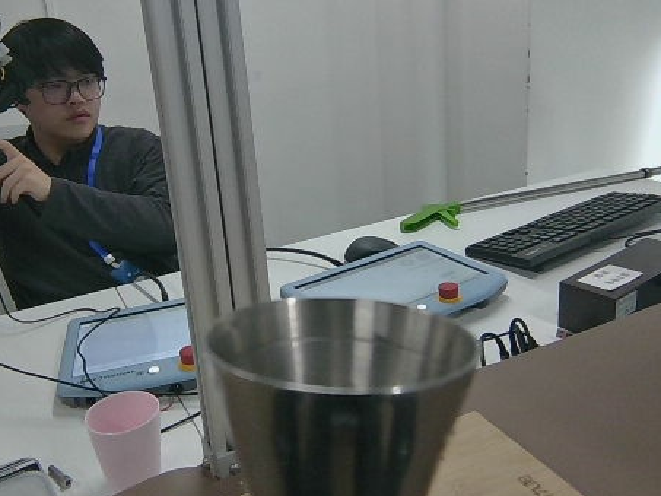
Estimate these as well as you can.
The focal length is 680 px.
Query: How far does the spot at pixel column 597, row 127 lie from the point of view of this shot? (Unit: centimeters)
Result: Looks like 240.1 cm.
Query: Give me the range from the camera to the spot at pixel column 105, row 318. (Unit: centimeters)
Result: Estimated at 100.1 cm.
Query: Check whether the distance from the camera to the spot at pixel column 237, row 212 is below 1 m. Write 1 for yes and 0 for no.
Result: 1
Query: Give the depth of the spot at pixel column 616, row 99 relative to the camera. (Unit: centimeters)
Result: Approximately 240.5 cm.
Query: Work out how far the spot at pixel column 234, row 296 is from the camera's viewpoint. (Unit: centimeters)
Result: 50.8 cm or so.
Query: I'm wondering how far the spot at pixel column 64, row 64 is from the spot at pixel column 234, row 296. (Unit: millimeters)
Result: Around 868 mm.
